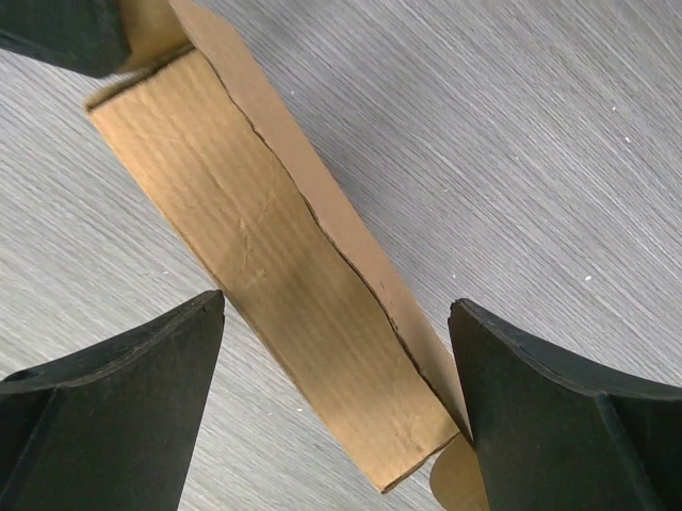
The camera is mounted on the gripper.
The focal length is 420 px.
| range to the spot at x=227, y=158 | 13.0 centimetres |
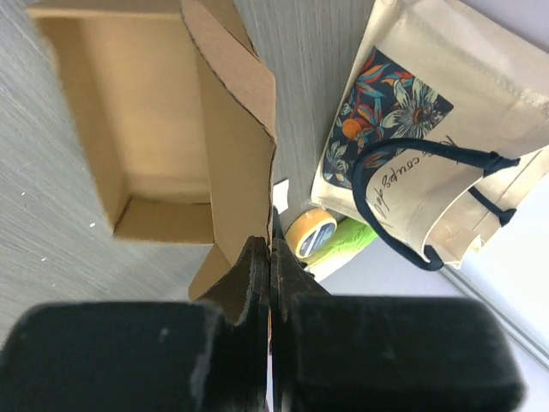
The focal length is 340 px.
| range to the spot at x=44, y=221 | 33.2 centimetres |
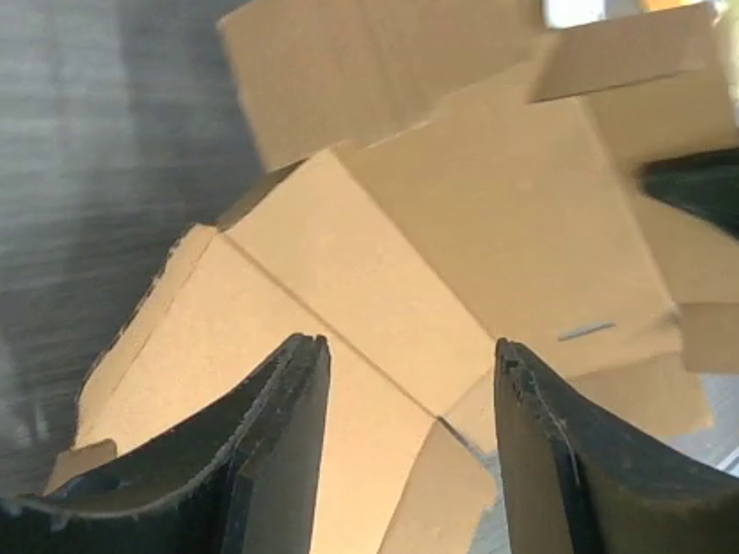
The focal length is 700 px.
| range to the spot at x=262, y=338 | 27.5 centimetres |
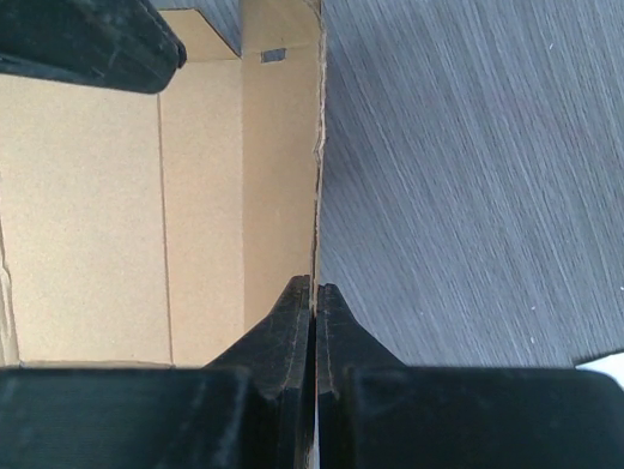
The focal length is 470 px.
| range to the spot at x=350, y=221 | 26.9 centimetres |
